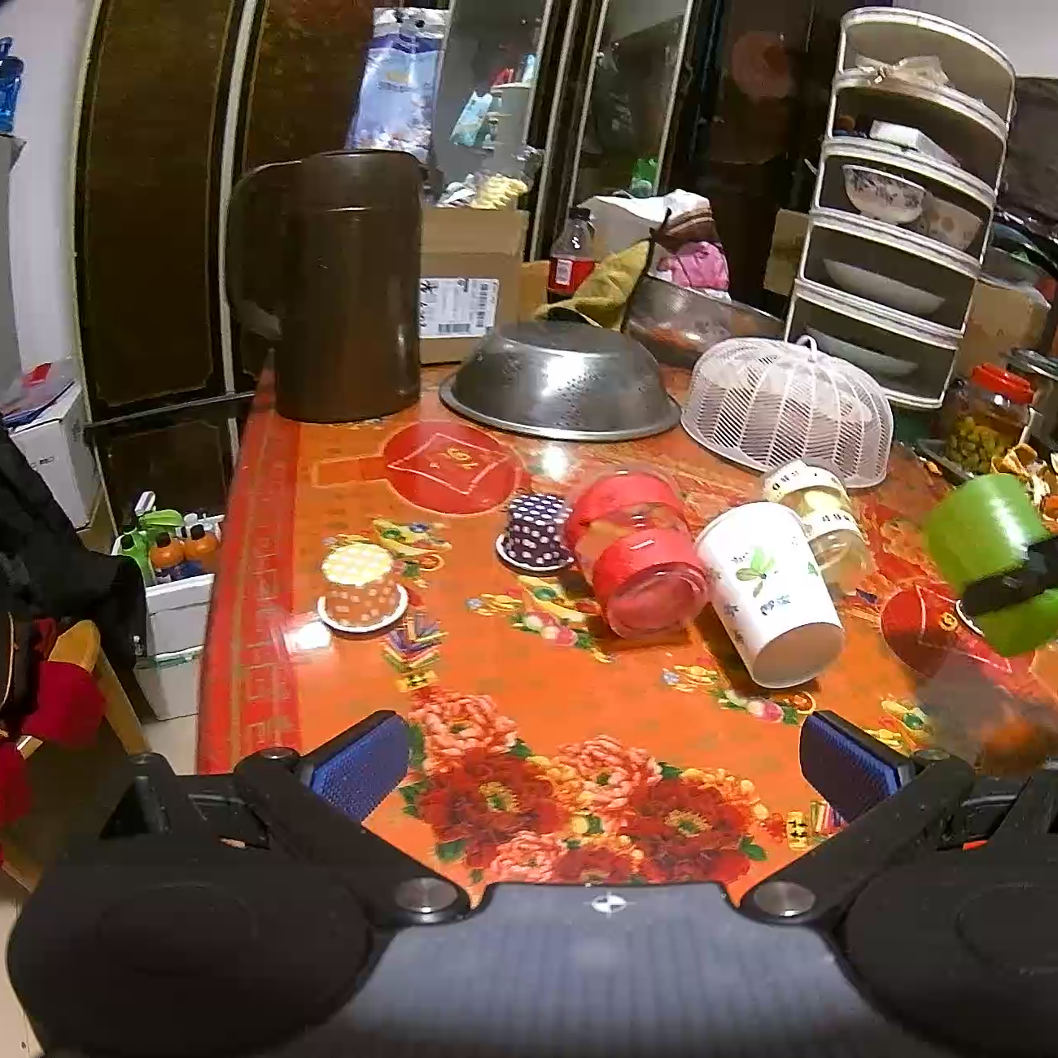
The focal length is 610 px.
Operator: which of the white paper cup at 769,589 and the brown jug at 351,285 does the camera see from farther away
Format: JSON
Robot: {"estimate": "brown jug"}
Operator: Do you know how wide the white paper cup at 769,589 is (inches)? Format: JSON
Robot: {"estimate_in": 2.2}
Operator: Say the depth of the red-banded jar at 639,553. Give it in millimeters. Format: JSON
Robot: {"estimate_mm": 288}
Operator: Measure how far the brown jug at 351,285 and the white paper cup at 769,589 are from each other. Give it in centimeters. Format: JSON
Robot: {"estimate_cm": 43.4}
